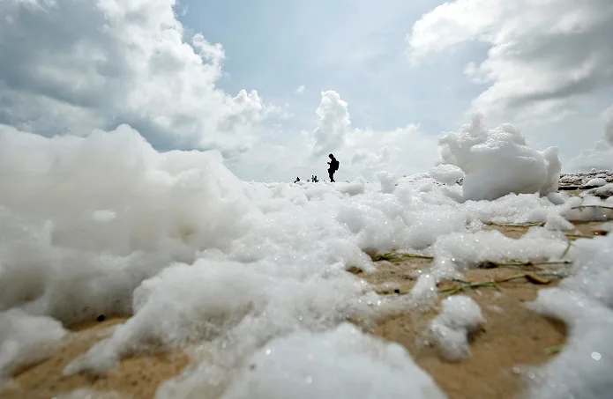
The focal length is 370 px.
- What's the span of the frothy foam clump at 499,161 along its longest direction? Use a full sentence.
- The longest side of the frothy foam clump at 499,161 is approximately 0.62 m.
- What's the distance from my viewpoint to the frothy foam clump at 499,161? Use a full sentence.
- The scene depth at the frothy foam clump at 499,161 is 1.81 m.
